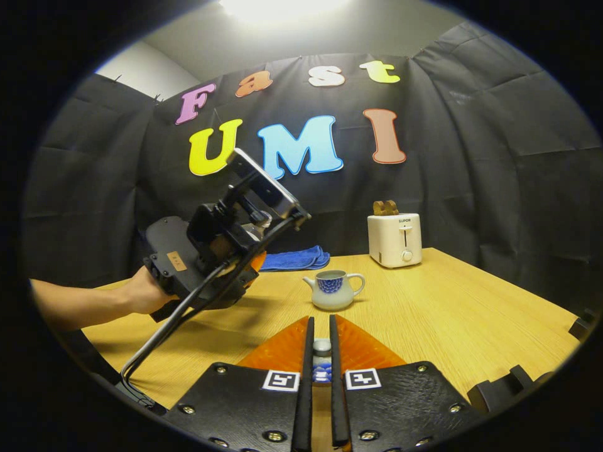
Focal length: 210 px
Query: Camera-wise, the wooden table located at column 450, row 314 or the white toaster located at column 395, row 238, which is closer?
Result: The wooden table.
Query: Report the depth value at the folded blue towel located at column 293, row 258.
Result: About 684 mm.
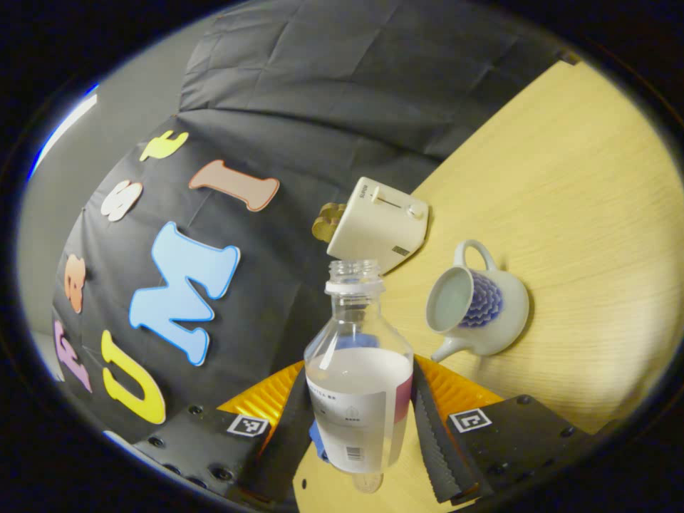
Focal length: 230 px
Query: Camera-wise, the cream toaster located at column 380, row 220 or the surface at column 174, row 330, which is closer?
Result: The cream toaster located at column 380, row 220.
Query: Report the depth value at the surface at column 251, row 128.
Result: About 731 mm.
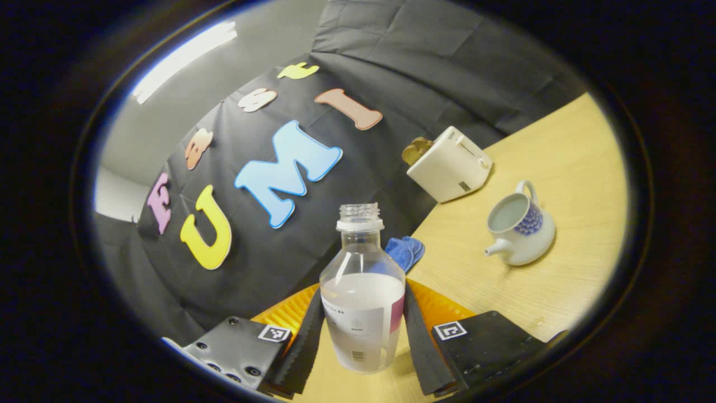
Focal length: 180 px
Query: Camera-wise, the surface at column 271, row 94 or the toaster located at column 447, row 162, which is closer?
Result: The toaster located at column 447, row 162.
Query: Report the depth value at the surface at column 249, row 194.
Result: About 584 mm.
